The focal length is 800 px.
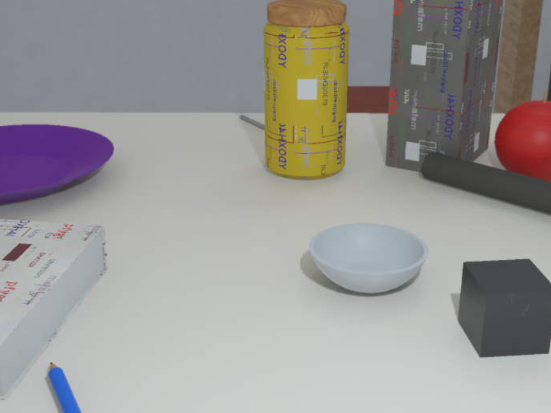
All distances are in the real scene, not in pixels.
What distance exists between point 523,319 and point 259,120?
1.614 ft

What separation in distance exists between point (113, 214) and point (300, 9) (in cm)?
22.4

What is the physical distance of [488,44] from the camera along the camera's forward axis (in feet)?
2.348

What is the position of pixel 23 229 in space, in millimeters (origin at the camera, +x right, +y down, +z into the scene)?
(-168, 15, 530)

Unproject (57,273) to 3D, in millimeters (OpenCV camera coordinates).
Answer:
(-129, 39, 471)

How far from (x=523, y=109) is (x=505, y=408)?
344 mm

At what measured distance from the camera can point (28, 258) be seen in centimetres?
48.9

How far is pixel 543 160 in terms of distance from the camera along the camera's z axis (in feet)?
2.173

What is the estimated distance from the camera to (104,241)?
0.538 m

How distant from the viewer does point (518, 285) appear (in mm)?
440

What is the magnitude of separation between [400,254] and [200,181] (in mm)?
229

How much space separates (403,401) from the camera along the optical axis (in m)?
0.408

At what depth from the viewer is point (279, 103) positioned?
2.235ft

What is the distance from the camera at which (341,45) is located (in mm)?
668

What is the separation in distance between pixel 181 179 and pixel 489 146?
31.0 cm

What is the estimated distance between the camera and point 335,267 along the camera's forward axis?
1.622 ft

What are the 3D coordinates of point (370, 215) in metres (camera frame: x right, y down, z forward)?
(0.075, 0.007, 0.632)
